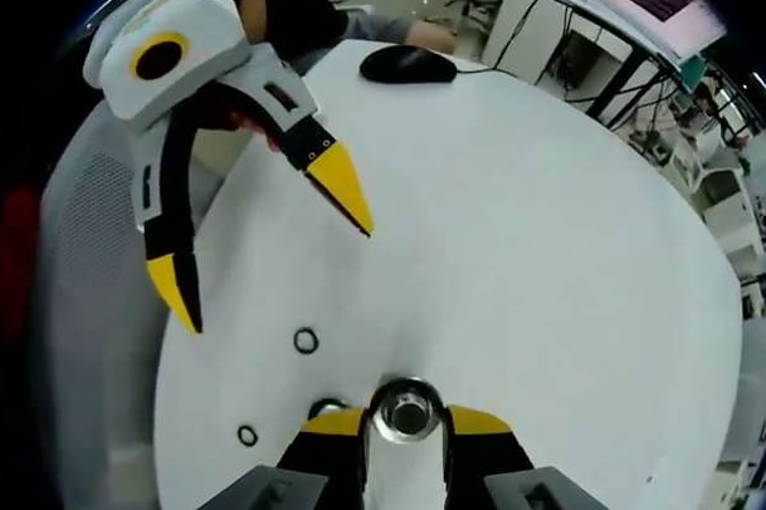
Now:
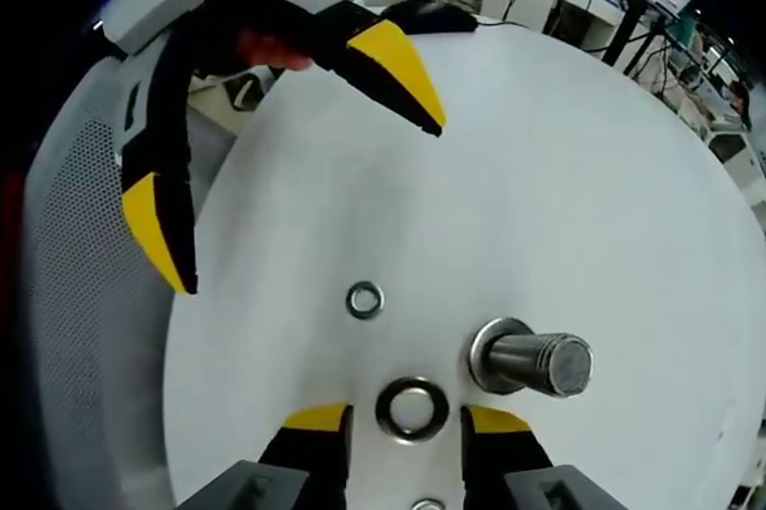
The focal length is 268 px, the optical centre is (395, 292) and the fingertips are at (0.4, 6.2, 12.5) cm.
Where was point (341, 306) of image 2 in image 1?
[291, 342]
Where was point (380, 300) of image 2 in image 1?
[317, 343]
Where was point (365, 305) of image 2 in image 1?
[306, 345]
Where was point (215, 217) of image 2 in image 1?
[206, 253]
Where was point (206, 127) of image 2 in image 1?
[201, 170]
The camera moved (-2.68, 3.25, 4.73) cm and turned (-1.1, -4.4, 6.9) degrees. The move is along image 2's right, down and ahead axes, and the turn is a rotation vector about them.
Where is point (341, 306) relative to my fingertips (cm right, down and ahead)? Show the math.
Same point in image 1: (291, 342)
Lens distortion: too large to triangulate
Depth by eye ≈ 13.2 cm
Right of the camera = (x − centre x) × depth / focal length = (341 − 395) × 13.2 / 268 = -2.7 cm
Down from the camera = (y − centre y) × depth / focal length = (306 − 292) × 13.2 / 268 = 0.7 cm
Offset = (right, down, depth) − fingertips = (-2.7, 0.7, 13.2) − (0.4, 6.2, 12.5) = (-3.1, -5.5, 0.7) cm
If I closed now, would that point be between the fingertips? no
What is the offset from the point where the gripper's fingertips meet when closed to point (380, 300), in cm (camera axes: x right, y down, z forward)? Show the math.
Same point in image 1: (317, 343)
Lens distortion: too large to triangulate
Depth by eye ≈ 13.1 cm
Right of the camera = (x − centre x) × depth / focal length = (380 − 395) × 13.1 / 268 = -0.7 cm
Down from the camera = (y − centre y) × depth / focal length = (300 − 292) × 13.1 / 268 = 0.4 cm
Offset = (right, down, depth) − fingertips = (-0.7, 0.4, 13.1) − (0.4, 6.2, 12.5) = (-1.1, -5.8, 0.6) cm
If I closed now, would that point be between the fingertips? no
